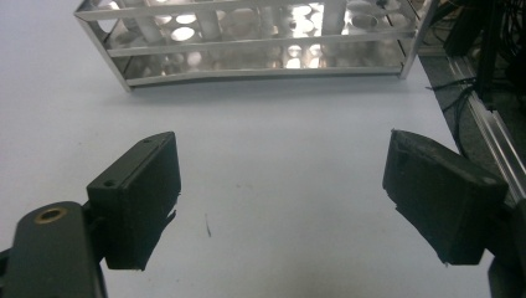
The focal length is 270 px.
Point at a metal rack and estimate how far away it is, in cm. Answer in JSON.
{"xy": [165, 40], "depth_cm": 20.4}
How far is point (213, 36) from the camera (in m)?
0.202
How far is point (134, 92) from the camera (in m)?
0.241
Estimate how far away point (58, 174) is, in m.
0.196
